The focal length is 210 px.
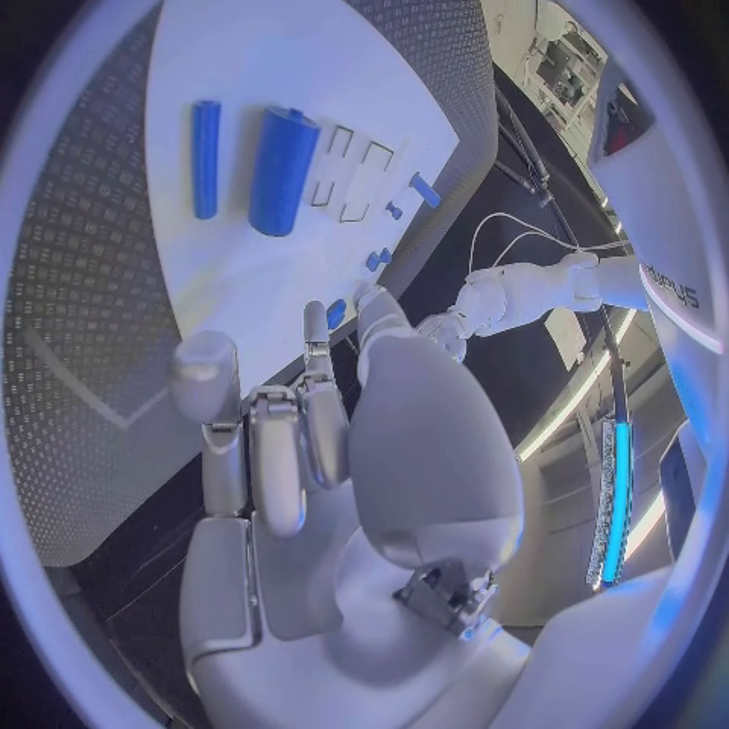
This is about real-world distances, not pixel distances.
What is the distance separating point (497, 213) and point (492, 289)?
0.441m

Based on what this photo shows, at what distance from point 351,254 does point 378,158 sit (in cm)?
13.5

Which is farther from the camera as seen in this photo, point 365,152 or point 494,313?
point 494,313

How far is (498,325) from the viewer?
35.7 centimetres

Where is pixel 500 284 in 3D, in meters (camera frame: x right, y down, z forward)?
(0.283, -0.125, 0.336)

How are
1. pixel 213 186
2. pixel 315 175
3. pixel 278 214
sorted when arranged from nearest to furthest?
pixel 213 186, pixel 278 214, pixel 315 175

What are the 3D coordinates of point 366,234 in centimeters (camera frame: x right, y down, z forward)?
(1.3, -14.4, 26.4)

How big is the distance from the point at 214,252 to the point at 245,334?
105 millimetres

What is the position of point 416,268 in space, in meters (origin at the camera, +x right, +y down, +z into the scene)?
(0.223, -0.287, 0.717)

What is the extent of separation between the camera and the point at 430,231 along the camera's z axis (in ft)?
1.651

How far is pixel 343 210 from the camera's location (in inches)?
6.54

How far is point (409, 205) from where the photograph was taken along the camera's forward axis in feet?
0.952

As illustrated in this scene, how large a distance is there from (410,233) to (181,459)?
0.563 metres

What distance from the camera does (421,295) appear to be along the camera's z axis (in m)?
0.857

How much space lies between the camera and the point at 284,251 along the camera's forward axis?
0.173 metres

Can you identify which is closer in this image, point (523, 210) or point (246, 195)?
point (246, 195)

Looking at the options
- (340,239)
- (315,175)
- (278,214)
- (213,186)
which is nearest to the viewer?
(213,186)

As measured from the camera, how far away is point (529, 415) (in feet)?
2.931

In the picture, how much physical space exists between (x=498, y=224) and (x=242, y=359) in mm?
835

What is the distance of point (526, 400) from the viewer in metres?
0.888

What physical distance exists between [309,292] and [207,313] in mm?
141

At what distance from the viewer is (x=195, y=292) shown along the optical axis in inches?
4.76

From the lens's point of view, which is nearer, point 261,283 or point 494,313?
point 261,283
